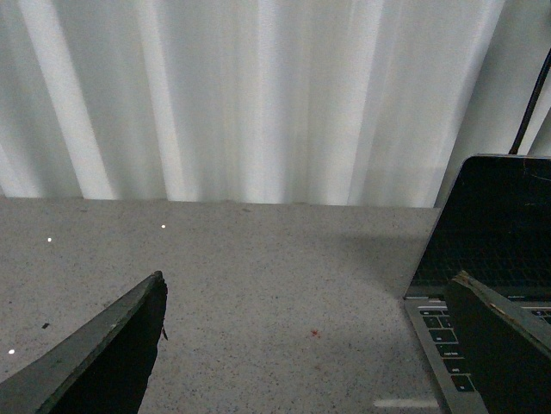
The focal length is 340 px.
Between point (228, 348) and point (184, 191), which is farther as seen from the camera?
point (184, 191)

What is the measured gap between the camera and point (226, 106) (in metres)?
0.560

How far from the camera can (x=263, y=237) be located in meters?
0.545

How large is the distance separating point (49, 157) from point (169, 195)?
0.228 m

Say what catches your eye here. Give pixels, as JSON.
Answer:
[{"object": "laptop", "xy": [482, 260]}]

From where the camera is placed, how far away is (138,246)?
1.688 feet

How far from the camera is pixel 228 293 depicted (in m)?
0.438

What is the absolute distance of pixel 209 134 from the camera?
0.586 m

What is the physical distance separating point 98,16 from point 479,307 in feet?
1.928

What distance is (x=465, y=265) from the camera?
0.387 m

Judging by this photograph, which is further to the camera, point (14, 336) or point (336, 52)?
point (336, 52)

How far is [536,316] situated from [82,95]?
0.710m

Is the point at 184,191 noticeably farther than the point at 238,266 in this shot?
Yes

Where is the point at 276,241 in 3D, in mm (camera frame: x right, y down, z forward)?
(3, 46, 537)

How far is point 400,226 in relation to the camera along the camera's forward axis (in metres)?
0.588

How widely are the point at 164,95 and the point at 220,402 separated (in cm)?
43.4

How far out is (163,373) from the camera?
34.1 centimetres

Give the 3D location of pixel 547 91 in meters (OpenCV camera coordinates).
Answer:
(0.415, -0.183, 0.520)
